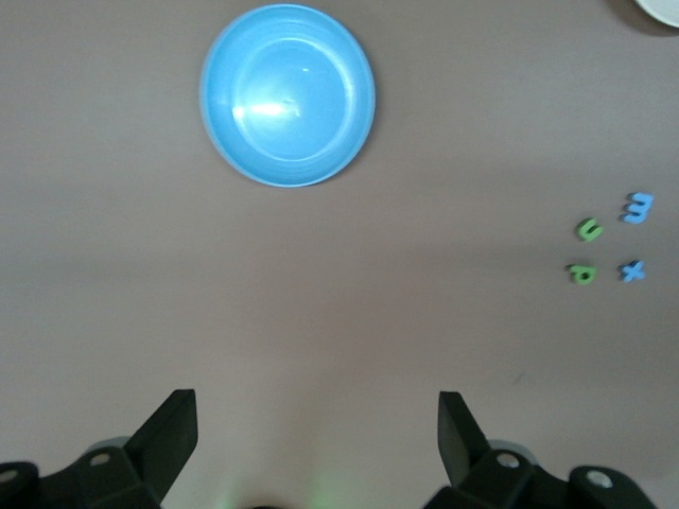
Checking alignment with the blue plate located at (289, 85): does the arm go left or right? Tell me briefly.
Answer: Should be left.
How far away along the pointing direction is the blue plate from the gripper fingertips, in inches? Tell me briefly.
Answer: Around 13.6 in forward.
